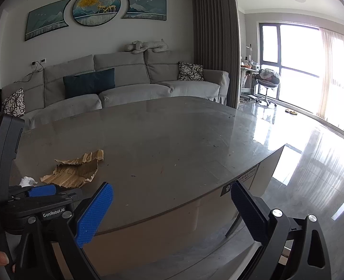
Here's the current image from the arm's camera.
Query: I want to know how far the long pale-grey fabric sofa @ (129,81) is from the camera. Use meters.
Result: 1.72
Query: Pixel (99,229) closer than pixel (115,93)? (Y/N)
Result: Y.
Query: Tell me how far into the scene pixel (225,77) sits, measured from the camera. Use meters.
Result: 1.77
